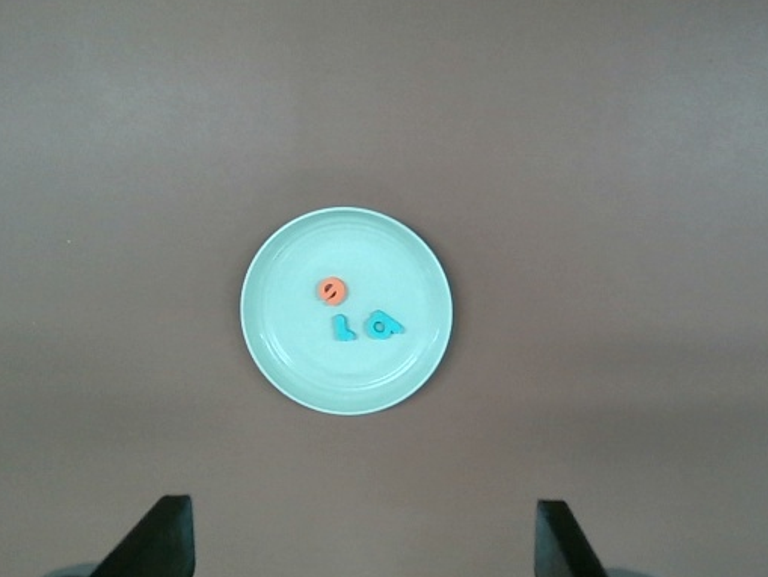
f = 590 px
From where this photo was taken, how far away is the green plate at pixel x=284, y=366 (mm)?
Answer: 569 mm
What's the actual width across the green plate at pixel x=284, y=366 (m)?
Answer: 0.200 m
